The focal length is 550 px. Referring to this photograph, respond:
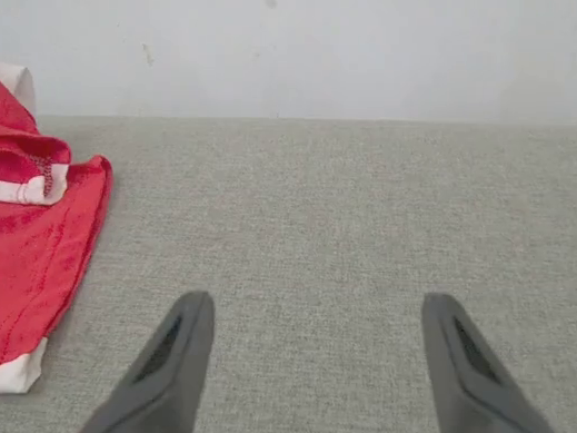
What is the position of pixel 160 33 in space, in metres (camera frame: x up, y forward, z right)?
(0.168, 0.538, -0.117)

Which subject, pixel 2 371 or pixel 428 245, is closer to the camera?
pixel 2 371

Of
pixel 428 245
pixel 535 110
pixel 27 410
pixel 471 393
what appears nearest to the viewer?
pixel 471 393

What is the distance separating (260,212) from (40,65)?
397 millimetres

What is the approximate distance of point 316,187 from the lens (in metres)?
0.309

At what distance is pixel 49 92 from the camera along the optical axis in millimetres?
594

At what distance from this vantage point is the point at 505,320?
0.217 m

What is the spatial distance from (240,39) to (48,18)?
0.601 feet

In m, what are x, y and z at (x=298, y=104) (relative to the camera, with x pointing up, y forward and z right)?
(0.109, 0.552, 0.011)

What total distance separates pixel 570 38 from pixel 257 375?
42.7cm

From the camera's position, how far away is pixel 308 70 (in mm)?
532

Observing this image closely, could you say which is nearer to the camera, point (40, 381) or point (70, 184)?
point (40, 381)

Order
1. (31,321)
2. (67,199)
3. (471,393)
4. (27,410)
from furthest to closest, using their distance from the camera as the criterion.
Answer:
1. (67,199)
2. (31,321)
3. (27,410)
4. (471,393)

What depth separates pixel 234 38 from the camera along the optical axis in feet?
1.733

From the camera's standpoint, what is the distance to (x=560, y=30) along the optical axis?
47.0cm

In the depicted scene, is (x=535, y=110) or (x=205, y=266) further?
(x=535, y=110)

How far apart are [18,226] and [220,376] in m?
0.148

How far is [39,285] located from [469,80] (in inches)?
16.25

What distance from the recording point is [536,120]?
517 mm

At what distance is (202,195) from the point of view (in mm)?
307

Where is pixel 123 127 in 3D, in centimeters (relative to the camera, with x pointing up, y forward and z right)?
(6.2, 40.7, -11.6)

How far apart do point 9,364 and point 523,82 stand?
1.539 ft

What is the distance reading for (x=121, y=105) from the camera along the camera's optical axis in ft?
1.923
